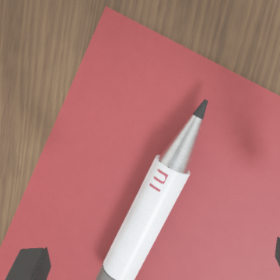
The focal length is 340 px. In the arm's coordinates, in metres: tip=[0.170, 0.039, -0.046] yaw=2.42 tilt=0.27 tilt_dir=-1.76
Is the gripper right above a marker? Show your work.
Marker: at (152, 203)
Where the gripper would land: (172, 210)
Gap right in the image: about -0.008 m
Gap up in the image: about 0.010 m
Image right, in the arm's axes = (cos(yaw), sin(yaw)) = (cos(2.42), sin(2.42)) = (-0.751, 0.661)
Image up, in the arm's axes = (-sin(yaw), cos(yaw)) = (-0.661, -0.751)
Move = gap right * image right + gap up * image up = -0.008 * (-0.751, 0.661) + 0.010 * (-0.661, -0.751) = (-0.001, -0.013) m
New position = tip + move = (0.170, 0.039) + (-0.001, -0.013) = (0.169, 0.026) m
Length of the move = sqrt((-0.001)^2 + (-0.013)^2) = 0.013 m
Lined up (within 0.02 m)? 0.013 < 0.02, so yes
